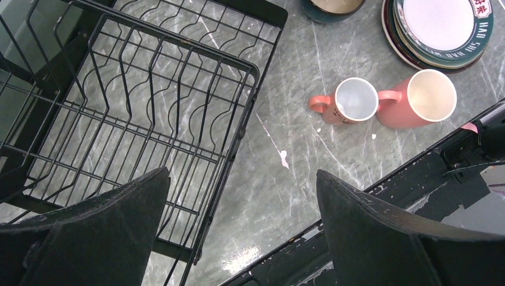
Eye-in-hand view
quick check: the mug at <349, 106> left or right of the tool tip

right

Side of the small bowl at <327, 11> with respect to the end effector: left or right?

right

Along the gripper's axis, how far is the mug at <349, 106> ahead of the jaws?

0.255 metres

